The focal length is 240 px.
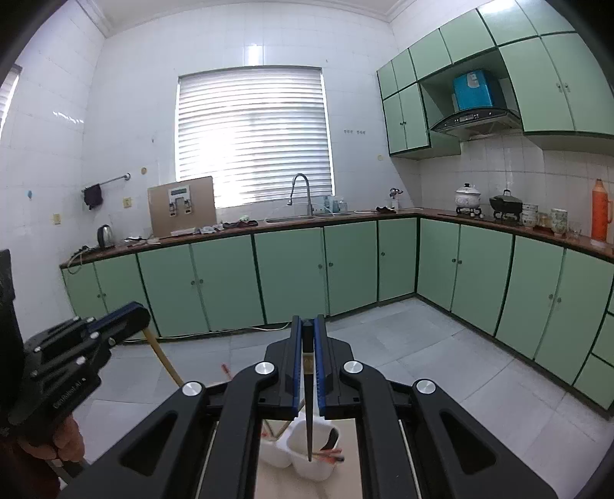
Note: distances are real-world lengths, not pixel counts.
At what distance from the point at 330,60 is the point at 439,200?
6.313ft

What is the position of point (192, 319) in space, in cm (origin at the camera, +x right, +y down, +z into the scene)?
(-84.7, 43.1, 157.1)

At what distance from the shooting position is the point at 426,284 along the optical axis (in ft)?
6.191

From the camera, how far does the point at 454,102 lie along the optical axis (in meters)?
1.566

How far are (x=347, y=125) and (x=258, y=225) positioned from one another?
1399mm

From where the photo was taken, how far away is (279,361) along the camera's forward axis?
0.081 m

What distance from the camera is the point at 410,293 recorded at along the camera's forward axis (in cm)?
203.8

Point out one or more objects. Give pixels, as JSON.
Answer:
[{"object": "dark chopstick", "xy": [309, 407]}]

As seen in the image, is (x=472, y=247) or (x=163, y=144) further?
(x=163, y=144)

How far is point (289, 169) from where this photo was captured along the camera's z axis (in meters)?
2.035

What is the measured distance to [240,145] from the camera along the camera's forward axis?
73.61 inches

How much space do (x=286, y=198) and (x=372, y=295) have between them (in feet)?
3.744

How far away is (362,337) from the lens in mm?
1568

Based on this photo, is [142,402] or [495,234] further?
[495,234]

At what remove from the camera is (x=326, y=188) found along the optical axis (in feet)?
7.110

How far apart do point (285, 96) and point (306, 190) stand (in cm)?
98.6

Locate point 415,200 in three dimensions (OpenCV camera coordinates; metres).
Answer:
(1.254, -0.702, 2.452)

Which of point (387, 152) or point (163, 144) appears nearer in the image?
point (163, 144)
